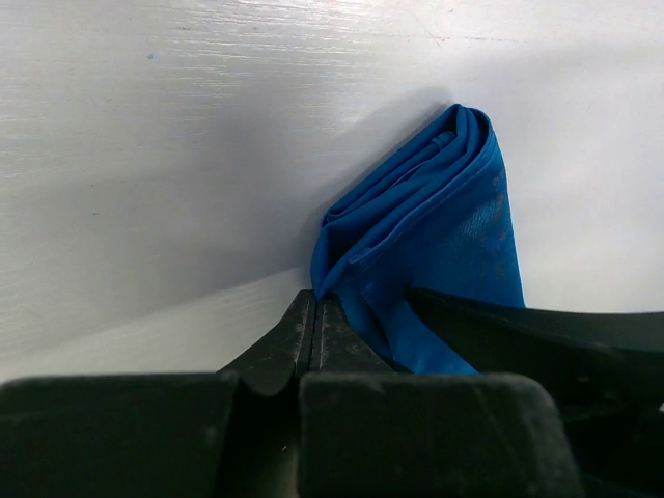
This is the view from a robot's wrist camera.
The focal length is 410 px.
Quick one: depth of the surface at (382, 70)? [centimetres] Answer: About 13.9 cm
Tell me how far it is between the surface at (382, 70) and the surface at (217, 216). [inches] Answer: About 3.0 in
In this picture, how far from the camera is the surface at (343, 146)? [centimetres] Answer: About 14.7 cm
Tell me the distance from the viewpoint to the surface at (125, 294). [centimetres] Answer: About 13.3 cm
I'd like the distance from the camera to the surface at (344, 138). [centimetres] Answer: About 14.5 cm
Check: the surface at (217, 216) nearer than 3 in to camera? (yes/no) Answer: No
